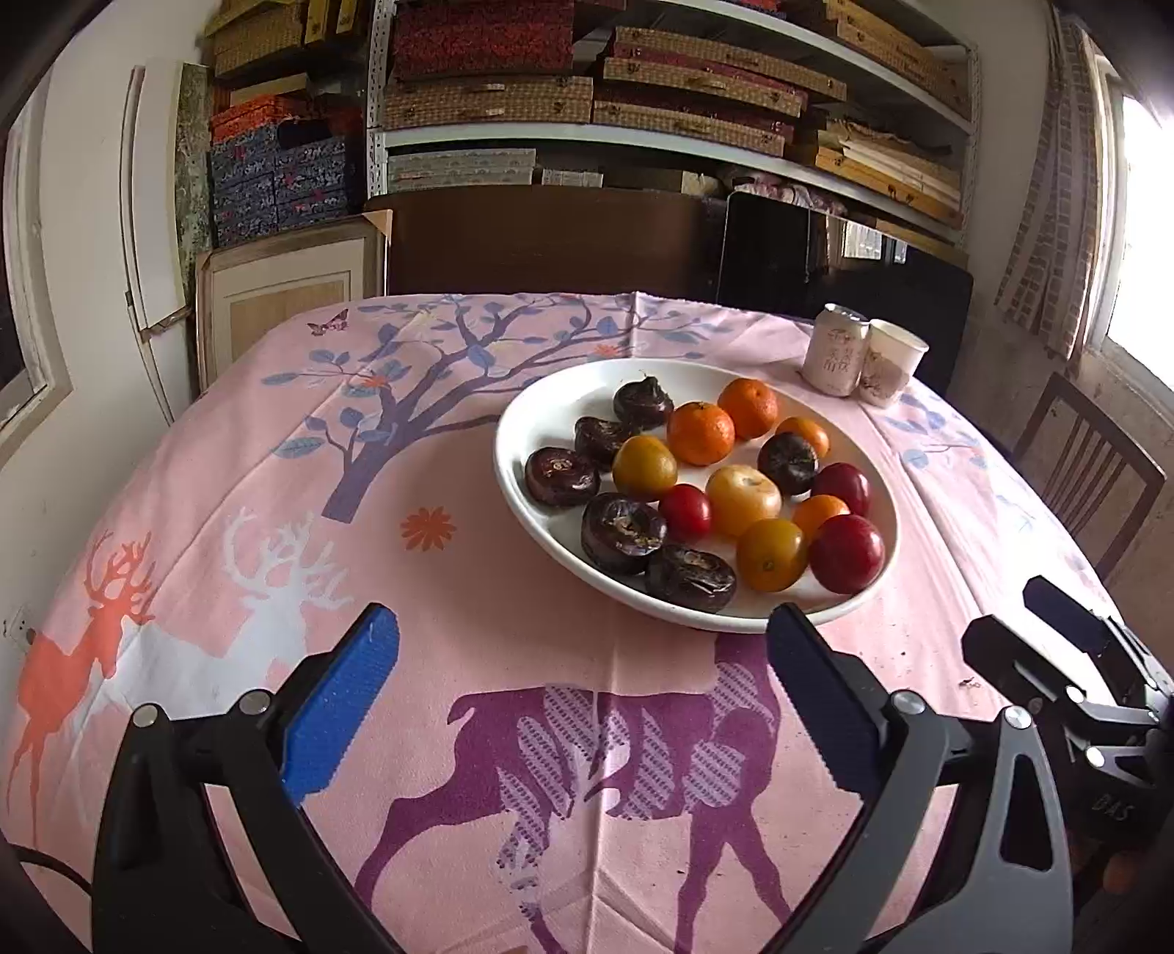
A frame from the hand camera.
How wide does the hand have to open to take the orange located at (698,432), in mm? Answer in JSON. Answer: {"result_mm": 45}
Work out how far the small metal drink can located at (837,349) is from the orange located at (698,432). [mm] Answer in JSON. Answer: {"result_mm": 248}
